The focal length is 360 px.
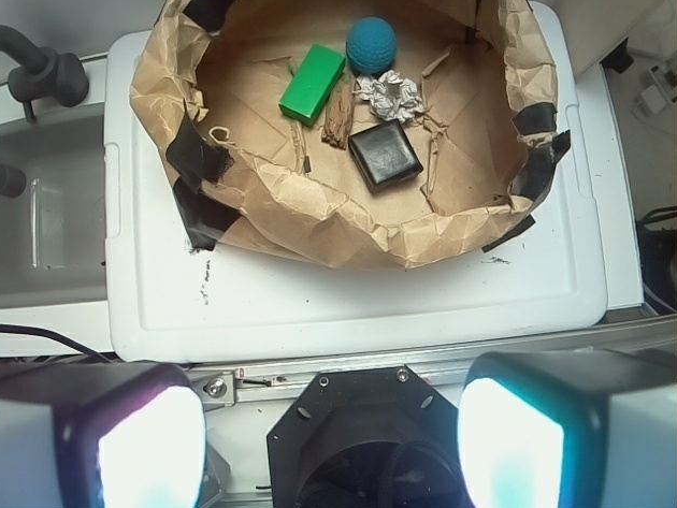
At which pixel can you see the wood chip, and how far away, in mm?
[339, 119], 291 mm

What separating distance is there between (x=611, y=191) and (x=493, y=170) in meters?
0.118

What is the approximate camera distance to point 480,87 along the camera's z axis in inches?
11.80

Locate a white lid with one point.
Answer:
[347,292]

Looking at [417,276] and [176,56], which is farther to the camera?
[417,276]

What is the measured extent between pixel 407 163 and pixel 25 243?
1.168 feet

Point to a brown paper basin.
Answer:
(316, 217)

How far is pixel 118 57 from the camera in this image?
0.985 ft

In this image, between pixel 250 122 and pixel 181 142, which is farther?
pixel 250 122

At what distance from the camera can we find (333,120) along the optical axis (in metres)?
0.291

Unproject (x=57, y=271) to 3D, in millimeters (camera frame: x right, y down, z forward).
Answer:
(-258, 15, 300)

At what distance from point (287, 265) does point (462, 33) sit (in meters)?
0.251

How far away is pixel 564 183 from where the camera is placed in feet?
1.006

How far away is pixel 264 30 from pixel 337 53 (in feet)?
0.228

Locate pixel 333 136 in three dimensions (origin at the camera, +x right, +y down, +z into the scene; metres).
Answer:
(-0.004, -0.096, 0.292)

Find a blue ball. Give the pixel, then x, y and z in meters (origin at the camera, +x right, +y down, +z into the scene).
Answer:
(371, 45), at (0.027, -0.169, 0.284)

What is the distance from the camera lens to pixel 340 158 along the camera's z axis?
29.7cm

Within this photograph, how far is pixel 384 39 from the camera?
28.5cm

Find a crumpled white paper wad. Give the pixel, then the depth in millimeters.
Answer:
(390, 96), 294 millimeters

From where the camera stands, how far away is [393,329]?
0.288 metres

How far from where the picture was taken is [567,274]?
300mm

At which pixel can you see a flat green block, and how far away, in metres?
(312, 84), 0.287 metres
